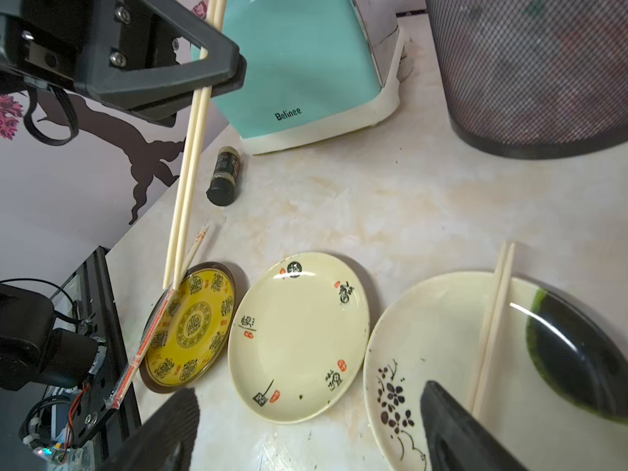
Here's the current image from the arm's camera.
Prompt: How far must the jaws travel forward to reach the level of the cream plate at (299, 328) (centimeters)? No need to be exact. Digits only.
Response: 15

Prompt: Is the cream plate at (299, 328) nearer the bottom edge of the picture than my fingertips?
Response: Nope

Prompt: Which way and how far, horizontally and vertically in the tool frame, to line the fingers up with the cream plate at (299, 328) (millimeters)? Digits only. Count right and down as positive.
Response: -10, 111

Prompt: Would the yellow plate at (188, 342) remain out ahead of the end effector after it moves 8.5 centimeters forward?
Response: Yep

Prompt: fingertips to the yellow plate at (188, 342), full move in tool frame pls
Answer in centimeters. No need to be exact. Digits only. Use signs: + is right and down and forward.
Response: -15, 17, 19

